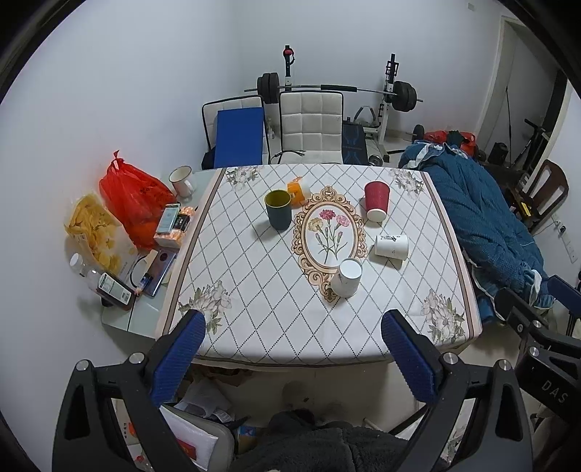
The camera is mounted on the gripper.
Input: Next, the distance between the diamond-pattern cloth @ (254, 291) and the orange cup @ (297, 191).
(A) 13 inches (B) 31 inches (C) 20 inches (D) 49 inches
Output: (A) 13 inches
Input: Please tell me the depth of point (214, 405) as seen from the camera.
(A) 34 inches (B) 60 inches (C) 19 inches
Output: (A) 34 inches
Input: How much deeper does the blue quilt @ (479, 218) sit in the image than the mug @ (182, 180)?
(A) 14 inches (B) 7 inches
Output: (A) 14 inches
Input: What is the direct line distance between the red bag @ (136, 196) and point (203, 217)?
(A) 16 inches (B) 6 inches (C) 10 inches
Output: (C) 10 inches
Input: How far away does the diamond-pattern cloth @ (254, 291) sit from the point where this was shot?
(A) 22 inches (B) 38 inches
Output: (A) 22 inches
Input: What's the range from the camera to the dark green cup @ (278, 210)?
(A) 6 inches (B) 23 inches (C) 46 inches (D) 11 inches
Output: (B) 23 inches
Input: What's the depth to the orange cup @ (297, 191)?
(A) 26 inches (B) 57 inches
Output: (A) 26 inches
Input: From this vantage point, how far off is the red paper cup @ (377, 200)?
(A) 93 inches (B) 48 inches (C) 25 inches
Output: (C) 25 inches
